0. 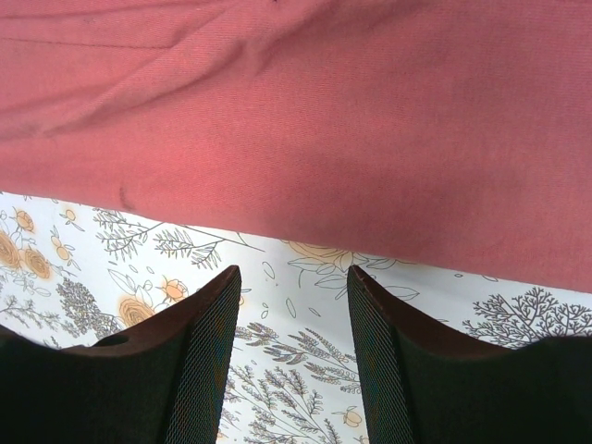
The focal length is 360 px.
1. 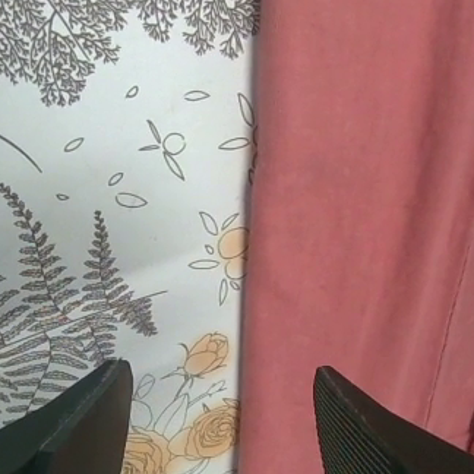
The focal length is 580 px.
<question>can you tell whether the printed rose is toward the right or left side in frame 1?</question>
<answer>left</answer>
